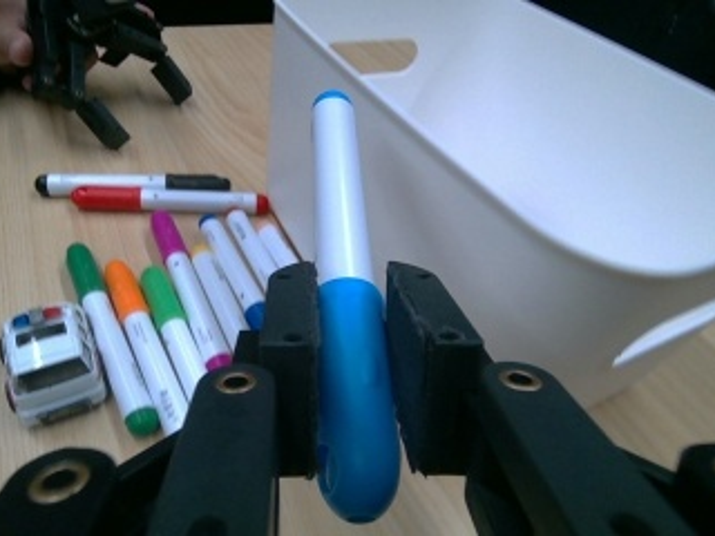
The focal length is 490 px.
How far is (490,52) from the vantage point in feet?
1.178

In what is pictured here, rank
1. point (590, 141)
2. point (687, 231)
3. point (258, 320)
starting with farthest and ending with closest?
point (590, 141) > point (687, 231) > point (258, 320)

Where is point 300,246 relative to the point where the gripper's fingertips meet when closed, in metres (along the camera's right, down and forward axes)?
(-0.036, -0.021, 0.205)

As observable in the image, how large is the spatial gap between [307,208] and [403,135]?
116 millimetres

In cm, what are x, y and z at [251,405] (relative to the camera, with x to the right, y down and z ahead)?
(-1.4, 1.8, 6.3)

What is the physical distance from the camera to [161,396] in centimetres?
22.4

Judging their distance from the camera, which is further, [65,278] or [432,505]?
[65,278]

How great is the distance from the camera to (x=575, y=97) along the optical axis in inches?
12.62

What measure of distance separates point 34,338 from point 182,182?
16.8cm

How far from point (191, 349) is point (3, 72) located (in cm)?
33.3

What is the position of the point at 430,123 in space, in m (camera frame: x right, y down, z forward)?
(0.058, -0.117, 0.401)

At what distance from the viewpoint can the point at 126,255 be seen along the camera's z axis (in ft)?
0.991

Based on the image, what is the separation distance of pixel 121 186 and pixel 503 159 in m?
0.280

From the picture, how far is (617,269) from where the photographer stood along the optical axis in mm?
143

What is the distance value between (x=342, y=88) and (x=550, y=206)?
0.661ft

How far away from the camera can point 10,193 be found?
318 mm

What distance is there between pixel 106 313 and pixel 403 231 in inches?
6.56

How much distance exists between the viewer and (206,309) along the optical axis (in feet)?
0.883

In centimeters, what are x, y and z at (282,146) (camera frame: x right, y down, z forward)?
(-4.7, -7.5, 29.6)

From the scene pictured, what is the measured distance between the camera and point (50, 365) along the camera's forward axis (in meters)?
0.200

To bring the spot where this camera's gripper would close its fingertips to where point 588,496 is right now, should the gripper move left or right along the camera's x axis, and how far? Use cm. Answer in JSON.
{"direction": "right", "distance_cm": 2.6}

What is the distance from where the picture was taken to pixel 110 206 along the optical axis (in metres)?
0.321

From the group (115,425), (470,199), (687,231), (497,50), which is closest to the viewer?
(470,199)

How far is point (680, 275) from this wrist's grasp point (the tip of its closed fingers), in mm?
100

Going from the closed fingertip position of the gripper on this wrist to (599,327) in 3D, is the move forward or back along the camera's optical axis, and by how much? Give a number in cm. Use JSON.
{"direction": "forward", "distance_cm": 5.0}

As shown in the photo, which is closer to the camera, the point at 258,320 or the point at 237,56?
the point at 258,320

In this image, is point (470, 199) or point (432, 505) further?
point (432, 505)
